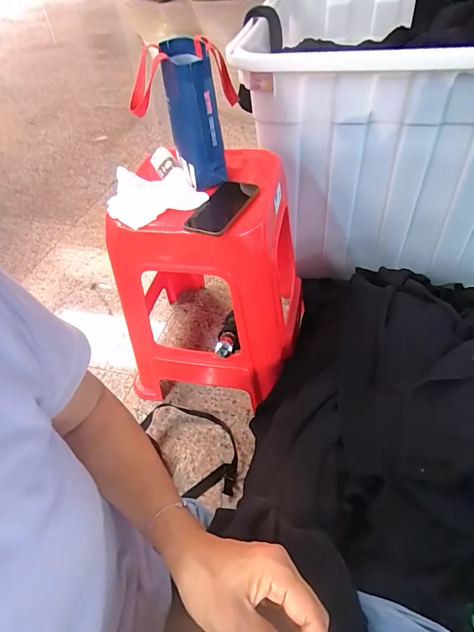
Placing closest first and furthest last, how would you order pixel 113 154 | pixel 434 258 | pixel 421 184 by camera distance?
pixel 421 184 → pixel 434 258 → pixel 113 154

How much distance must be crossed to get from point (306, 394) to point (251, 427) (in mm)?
197

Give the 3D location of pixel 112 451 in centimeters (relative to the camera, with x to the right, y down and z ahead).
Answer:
(-11.9, 13.0, 37.3)

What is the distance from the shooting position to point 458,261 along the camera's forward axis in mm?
1014

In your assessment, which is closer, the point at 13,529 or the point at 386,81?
the point at 13,529

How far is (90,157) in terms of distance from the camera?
6.017 ft

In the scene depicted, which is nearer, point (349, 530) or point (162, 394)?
point (349, 530)

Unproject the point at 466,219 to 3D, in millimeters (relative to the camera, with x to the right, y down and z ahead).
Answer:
(556, -235, 944)

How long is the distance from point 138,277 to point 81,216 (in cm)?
97.1

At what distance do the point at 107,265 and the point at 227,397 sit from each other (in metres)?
0.657

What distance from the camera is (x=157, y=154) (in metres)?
0.781

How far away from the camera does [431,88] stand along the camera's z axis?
2.297 feet

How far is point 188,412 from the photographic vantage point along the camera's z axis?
0.950m

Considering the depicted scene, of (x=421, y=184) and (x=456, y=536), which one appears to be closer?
(x=456, y=536)

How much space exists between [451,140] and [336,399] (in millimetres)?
582

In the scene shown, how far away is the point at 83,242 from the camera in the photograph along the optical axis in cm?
142.9

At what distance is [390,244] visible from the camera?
1101mm

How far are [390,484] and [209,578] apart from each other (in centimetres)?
47.4

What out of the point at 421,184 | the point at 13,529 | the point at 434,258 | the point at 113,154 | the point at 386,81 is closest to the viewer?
the point at 13,529

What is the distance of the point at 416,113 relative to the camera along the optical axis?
0.756 m

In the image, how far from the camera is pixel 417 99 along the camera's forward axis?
720mm

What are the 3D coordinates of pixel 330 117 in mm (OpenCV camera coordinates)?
(198, -418, 818)

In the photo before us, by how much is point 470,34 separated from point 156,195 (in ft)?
2.297
